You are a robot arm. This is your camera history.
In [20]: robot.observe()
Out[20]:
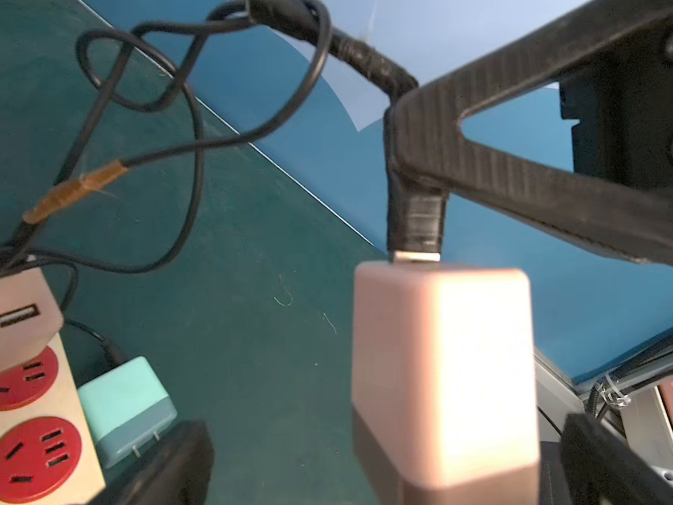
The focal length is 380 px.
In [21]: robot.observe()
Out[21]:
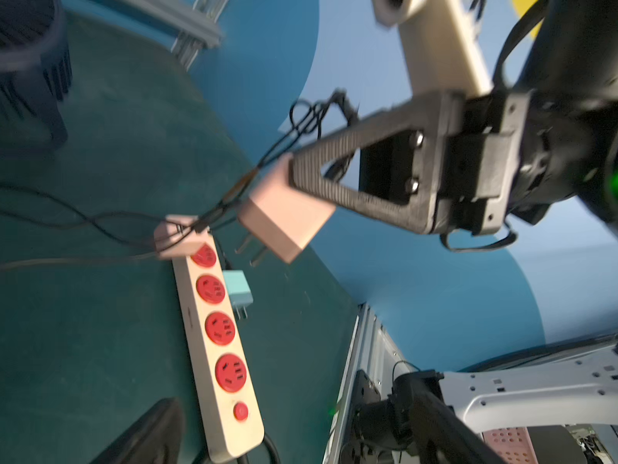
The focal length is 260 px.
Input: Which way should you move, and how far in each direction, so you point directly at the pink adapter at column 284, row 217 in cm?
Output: 0.7 left; 4.3 up
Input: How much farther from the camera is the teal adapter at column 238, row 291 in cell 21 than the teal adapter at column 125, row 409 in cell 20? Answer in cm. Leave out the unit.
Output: 10.0
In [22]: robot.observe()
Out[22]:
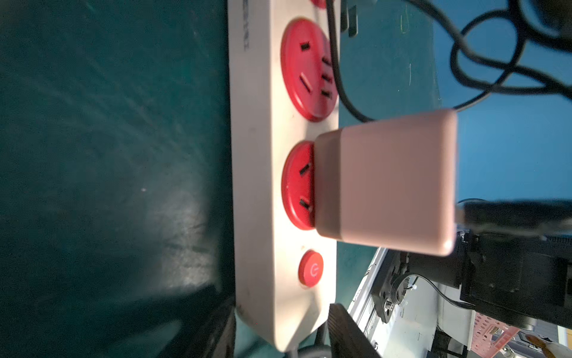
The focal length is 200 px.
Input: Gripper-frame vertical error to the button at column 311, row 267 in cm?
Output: 1.8 up
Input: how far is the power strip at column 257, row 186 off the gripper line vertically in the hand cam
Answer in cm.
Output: 5.2 up
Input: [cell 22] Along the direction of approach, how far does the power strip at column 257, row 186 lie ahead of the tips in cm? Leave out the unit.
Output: 1.2
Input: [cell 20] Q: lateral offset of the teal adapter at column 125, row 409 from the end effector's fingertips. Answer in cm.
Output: 15.5 left
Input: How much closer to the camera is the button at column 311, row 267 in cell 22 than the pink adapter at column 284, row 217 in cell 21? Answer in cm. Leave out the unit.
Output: 3.5
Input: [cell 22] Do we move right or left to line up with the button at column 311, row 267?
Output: right
